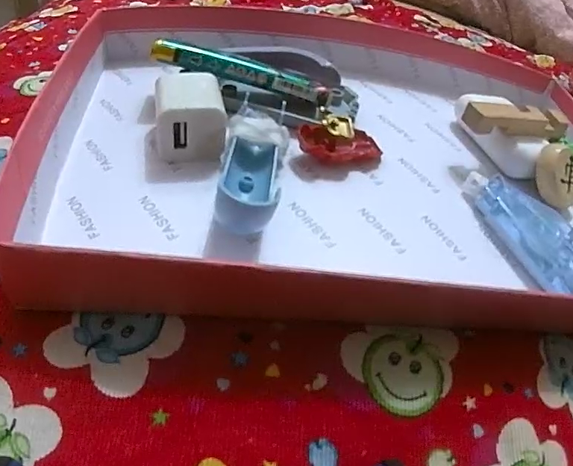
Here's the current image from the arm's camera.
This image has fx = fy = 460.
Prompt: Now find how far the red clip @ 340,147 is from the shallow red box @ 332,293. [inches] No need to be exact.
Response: The distance is about 3 in.

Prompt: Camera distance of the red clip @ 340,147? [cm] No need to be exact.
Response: Somewhere near 18 cm.

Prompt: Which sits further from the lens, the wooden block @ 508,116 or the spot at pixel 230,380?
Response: The wooden block @ 508,116 is farther.

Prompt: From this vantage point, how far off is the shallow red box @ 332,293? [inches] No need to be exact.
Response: Close to 5 in.

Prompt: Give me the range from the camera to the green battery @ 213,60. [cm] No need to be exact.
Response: That's 18 cm.

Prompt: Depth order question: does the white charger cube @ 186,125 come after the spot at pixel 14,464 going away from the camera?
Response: yes

